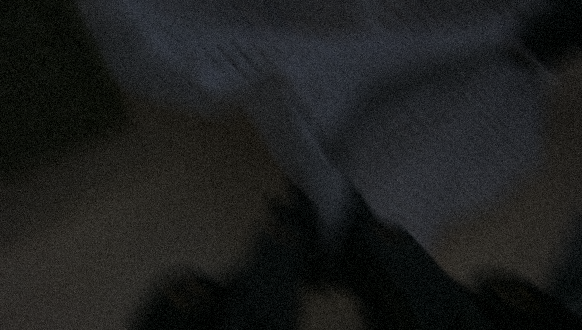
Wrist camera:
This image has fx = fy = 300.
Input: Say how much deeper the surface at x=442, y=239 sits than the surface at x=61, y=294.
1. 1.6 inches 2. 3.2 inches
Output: 1.
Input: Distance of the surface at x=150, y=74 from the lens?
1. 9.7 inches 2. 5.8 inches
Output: 2.
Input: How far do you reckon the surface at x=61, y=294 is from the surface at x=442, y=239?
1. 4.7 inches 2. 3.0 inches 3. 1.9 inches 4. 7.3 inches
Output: 4.
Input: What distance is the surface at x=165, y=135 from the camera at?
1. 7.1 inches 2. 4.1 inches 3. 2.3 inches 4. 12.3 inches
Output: 1.
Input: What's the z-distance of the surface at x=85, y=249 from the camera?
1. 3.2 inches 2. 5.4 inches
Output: 2.
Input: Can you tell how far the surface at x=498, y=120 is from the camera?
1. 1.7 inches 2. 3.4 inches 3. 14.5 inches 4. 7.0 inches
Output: 4.
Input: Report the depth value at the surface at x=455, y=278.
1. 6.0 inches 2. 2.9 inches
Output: 1.
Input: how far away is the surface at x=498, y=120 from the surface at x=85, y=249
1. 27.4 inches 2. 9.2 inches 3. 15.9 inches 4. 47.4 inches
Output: 2.
